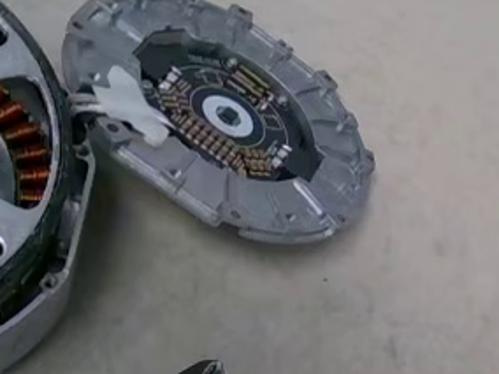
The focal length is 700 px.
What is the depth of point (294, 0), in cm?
21.2
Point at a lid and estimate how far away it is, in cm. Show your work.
Pixel: (195, 99)
Edges: (77, 14), (361, 210)
Span in the image = sqrt((361 - 77)^2 + (210 - 14)^2) = 345 px
Physical span: about 7.8 cm
Depth = focal length * physical span / span in the image = 700 * 7.8 / 345 = 15.8 cm
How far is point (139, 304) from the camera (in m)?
0.144
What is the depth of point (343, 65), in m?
0.207
